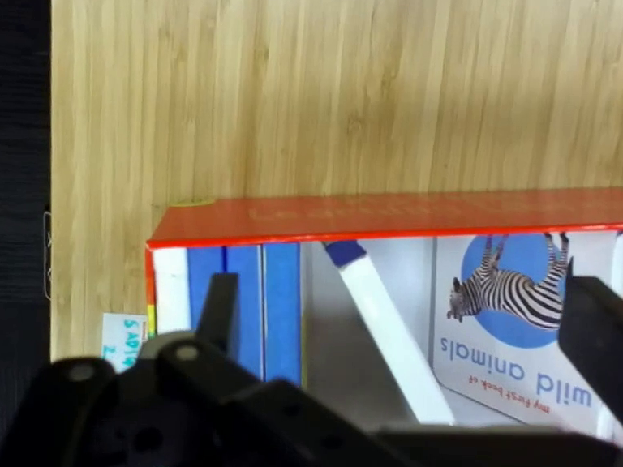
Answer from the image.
Operator: What's the range from the camera to the spot at pixel 197,147, in inches? No need to be exact. Leave out the unit.
Robot: 12
Operator: What's the range from the camera to the box seen at 464,216, in inches? No need to be exact. Leave out the unit.
Robot: 10
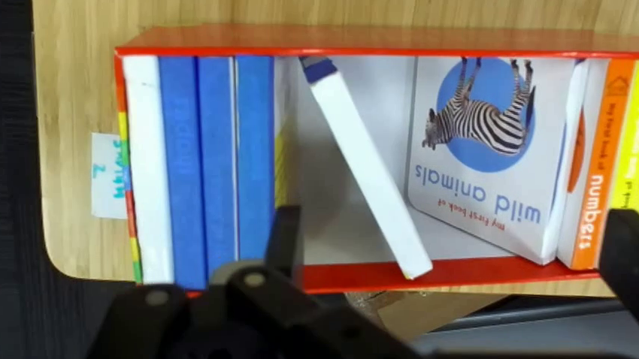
Operator: What's the range from the camera to the zebra book seen at 486,145, in inches? No need to be exact. Leave out the unit.
Robot: 11
Operator: What's the range from the camera to the orange-backed book seen at 598,186, in inches? No need to be exact. Leave out the unit.
Robot: 9
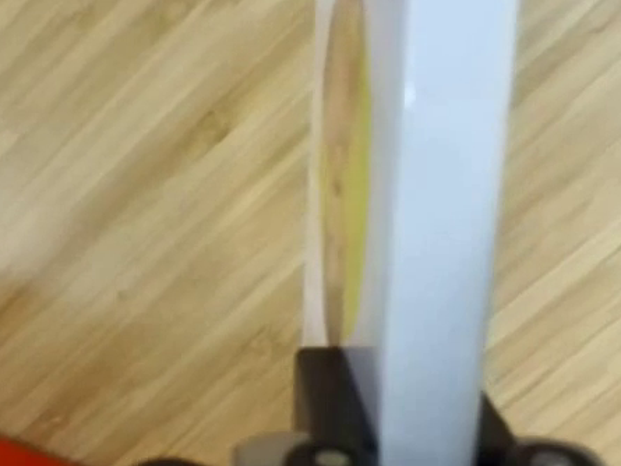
Operator: What's the range from the camera to the spot at pixel 380,416, in inches? No need to be exact. Leave out the unit.
Robot: 5
Operator: What's the range from the camera to the spot at pixel 487,130, in inches? No need to be exact. Leave out the unit.
Robot: 5
